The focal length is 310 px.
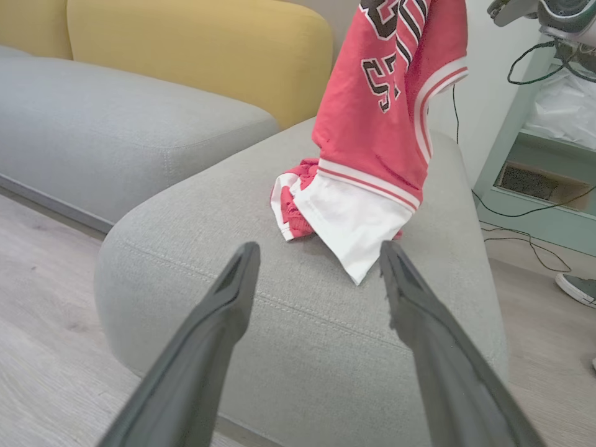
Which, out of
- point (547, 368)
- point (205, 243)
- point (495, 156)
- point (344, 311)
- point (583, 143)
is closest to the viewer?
point (344, 311)

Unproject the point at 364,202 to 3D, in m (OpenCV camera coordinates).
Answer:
(0.077, -0.024, 0.346)

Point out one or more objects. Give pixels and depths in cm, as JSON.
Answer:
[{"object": "crumpled garment", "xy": [295, 212], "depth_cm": 39.0}, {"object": "red jersey", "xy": [380, 111], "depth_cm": 31.0}]

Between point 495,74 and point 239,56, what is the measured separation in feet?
3.392

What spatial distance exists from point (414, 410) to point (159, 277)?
32.8cm

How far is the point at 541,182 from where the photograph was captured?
3.978 feet

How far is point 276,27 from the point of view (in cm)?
99.1

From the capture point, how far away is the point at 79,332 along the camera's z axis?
65.6cm

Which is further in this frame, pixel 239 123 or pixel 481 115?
pixel 481 115

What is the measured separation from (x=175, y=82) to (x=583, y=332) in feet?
5.412

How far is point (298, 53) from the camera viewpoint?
100.2 centimetres

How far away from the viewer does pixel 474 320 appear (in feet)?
1.091

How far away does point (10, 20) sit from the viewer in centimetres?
142.4

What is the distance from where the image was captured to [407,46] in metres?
0.279

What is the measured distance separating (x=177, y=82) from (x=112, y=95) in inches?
16.48

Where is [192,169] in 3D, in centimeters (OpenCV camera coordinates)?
(-24.1, -12.5, 71.7)

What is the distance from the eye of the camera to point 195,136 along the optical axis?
0.739 meters
